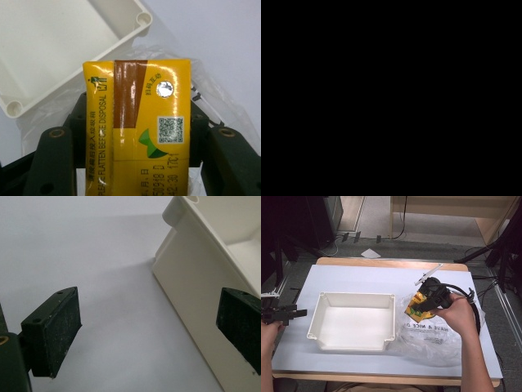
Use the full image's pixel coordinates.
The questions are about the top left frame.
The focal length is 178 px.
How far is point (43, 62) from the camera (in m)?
0.275
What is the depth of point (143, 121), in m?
0.073
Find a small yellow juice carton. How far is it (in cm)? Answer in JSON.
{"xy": [138, 126], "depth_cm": 7.3}
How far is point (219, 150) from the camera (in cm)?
6.3
